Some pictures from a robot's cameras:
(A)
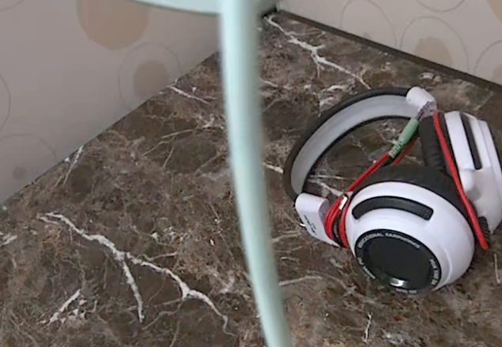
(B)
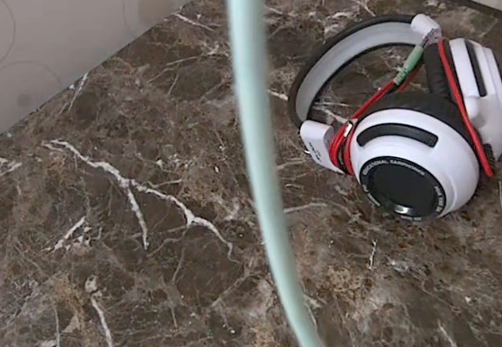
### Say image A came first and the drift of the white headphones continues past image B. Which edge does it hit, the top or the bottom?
the top

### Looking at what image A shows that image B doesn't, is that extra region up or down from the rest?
up

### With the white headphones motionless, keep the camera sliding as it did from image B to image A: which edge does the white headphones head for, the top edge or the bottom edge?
the bottom edge

